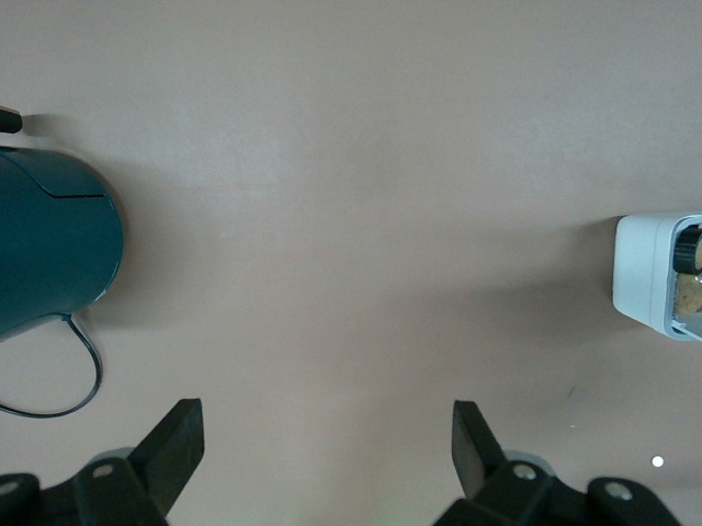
The sideways correction needed to align the end effector with the teal cylinder located at (51, 242) is 31.3 centimeters left.
In the gripper's forward direction, the gap from the tips to the teal cylinder located at (51, 242) measures 29.0 centimeters.
In the tool frame, the up-or-down offset from the tool line to the teal cylinder located at (51, 242) is 6.4 centimeters up.
